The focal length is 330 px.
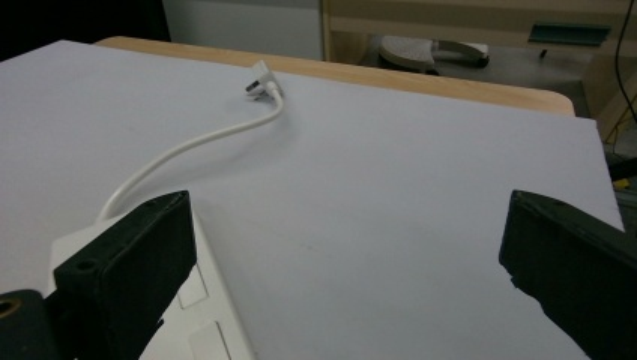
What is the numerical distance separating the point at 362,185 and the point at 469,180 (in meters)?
0.083

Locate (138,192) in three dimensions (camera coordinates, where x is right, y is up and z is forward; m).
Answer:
(-0.146, -0.011, 0.265)

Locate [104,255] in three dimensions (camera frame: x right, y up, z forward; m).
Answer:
(-0.041, -0.015, 0.062)

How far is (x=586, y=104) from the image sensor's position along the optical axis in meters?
1.355

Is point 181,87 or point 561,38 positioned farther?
point 561,38

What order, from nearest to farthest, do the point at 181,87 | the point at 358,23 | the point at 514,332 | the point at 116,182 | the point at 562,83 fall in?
the point at 514,332 → the point at 116,182 → the point at 181,87 → the point at 358,23 → the point at 562,83

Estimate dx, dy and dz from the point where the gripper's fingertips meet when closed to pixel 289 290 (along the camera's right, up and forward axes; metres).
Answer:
(-0.026, -0.059, 0.080)

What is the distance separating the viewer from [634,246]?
63 millimetres

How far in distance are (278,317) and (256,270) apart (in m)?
0.035

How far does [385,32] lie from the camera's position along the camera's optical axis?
49.16 inches

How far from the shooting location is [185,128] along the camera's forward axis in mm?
335

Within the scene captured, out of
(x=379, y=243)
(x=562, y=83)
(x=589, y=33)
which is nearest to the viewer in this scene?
(x=379, y=243)

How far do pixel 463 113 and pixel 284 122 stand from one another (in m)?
0.179

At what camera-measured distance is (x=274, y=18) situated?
1386mm

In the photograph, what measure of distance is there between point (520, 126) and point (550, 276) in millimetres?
274

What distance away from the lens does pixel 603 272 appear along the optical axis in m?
0.063

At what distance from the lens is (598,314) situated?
0.064m

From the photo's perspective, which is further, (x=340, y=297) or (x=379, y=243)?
(x=379, y=243)

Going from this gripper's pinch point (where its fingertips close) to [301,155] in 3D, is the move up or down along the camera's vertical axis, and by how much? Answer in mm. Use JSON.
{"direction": "up", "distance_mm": 28}

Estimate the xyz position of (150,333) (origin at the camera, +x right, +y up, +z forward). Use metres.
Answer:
(-0.037, -0.034, 0.072)

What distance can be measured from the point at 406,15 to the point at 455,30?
184 millimetres

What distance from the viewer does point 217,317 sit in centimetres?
15.8

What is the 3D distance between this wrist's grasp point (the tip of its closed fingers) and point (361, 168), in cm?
16.1

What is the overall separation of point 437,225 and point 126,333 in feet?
0.647

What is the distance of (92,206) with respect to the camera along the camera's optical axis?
0.841ft

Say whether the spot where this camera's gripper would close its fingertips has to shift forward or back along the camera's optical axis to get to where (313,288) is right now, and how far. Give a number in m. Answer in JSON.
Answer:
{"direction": "forward", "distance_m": 0.080}

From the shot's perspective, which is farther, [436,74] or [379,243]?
[436,74]
